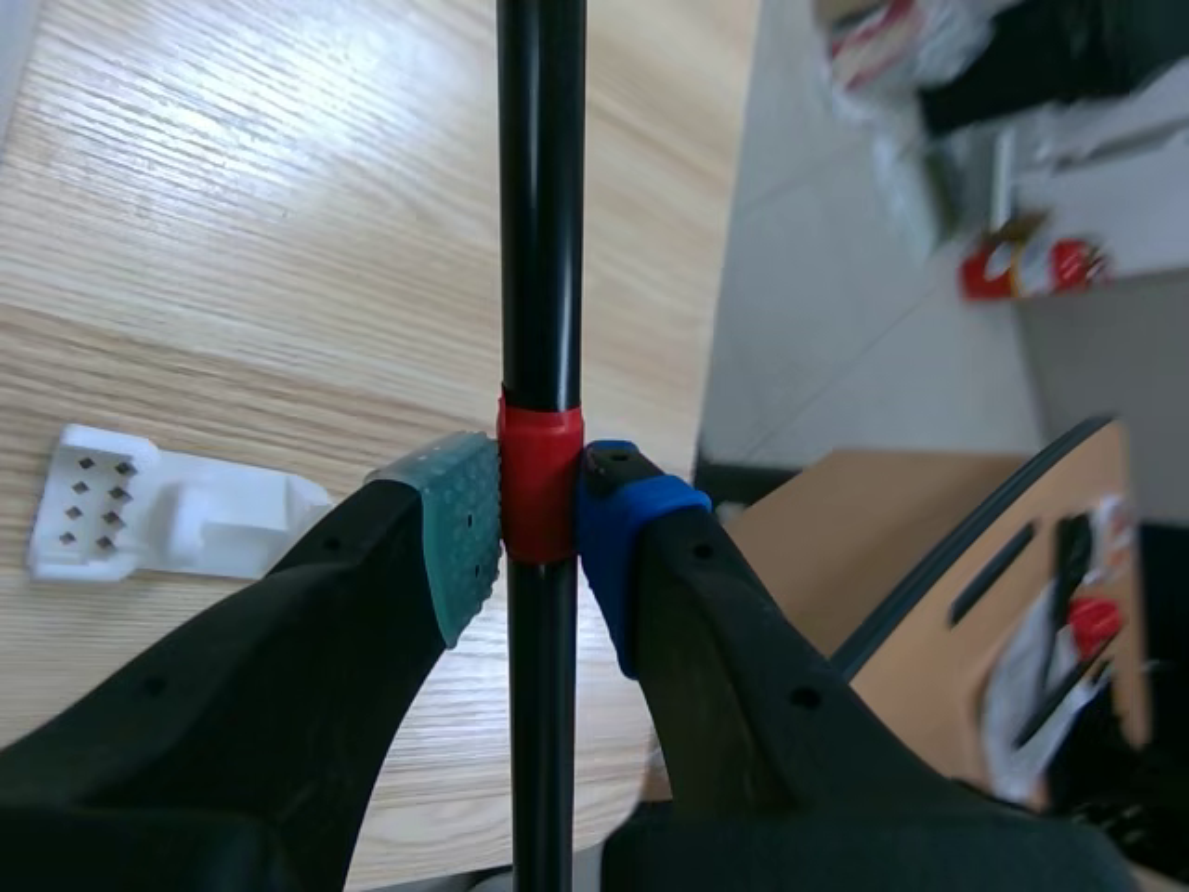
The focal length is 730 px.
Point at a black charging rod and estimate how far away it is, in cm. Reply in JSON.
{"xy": [541, 222], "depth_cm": 10.4}
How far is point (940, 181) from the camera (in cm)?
188.1
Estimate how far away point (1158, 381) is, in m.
2.00
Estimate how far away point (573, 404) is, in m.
0.12
